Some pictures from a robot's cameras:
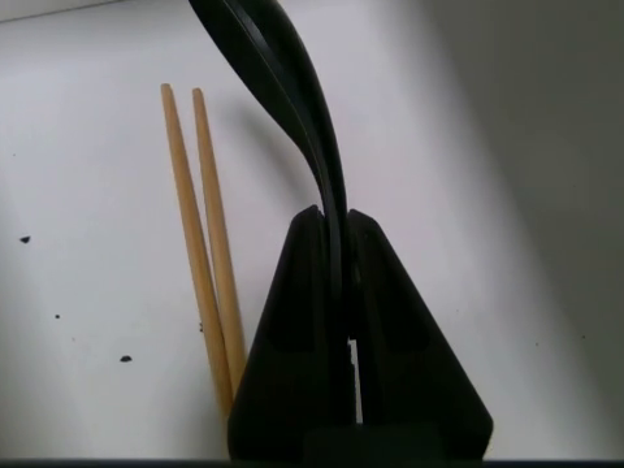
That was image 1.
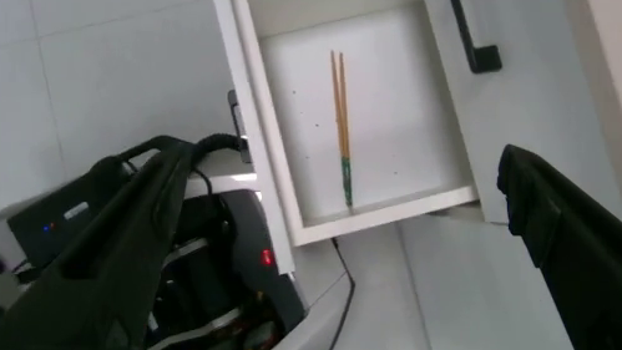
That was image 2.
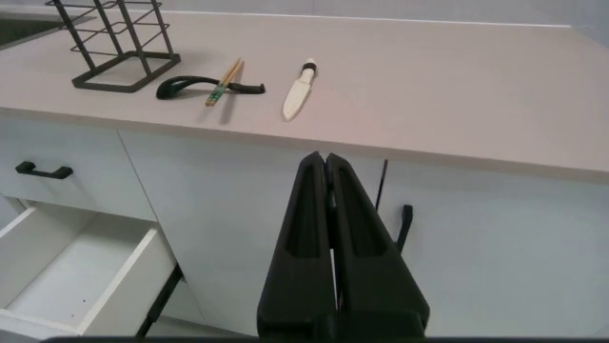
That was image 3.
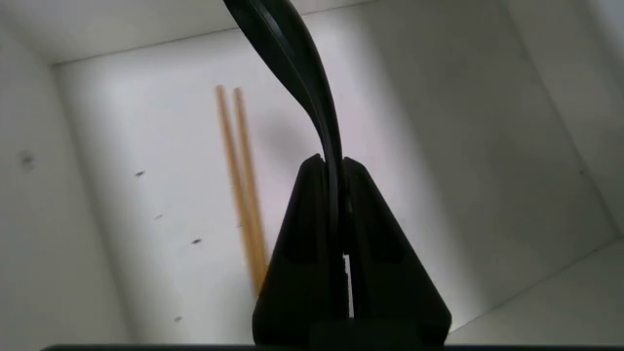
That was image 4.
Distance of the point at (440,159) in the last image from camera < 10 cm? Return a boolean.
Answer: false
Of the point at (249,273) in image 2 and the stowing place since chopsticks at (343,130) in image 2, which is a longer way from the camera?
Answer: point at (249,273) in image 2
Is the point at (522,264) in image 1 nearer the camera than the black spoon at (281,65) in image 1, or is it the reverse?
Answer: black spoon at (281,65) in image 1
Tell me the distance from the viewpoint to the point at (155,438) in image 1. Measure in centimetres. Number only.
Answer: 15.9
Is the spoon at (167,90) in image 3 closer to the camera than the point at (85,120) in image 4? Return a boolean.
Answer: false
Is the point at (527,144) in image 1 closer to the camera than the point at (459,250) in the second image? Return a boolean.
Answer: true
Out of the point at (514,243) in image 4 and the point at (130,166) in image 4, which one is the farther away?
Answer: point at (514,243) in image 4
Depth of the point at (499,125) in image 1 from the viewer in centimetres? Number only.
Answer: 21.5
